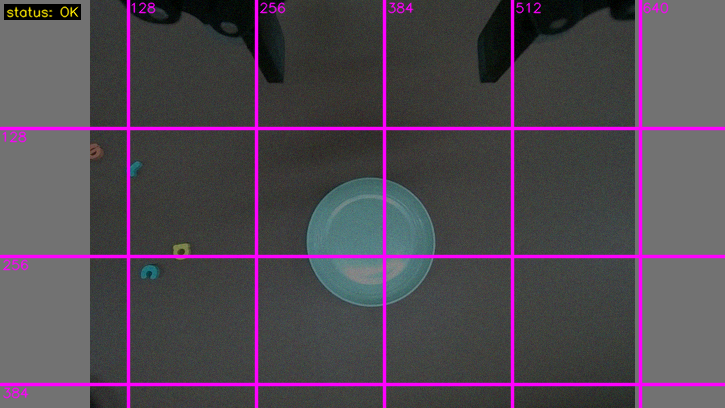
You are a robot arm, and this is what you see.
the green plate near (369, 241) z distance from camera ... 20.7 inches.
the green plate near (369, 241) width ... 7.8 inches.
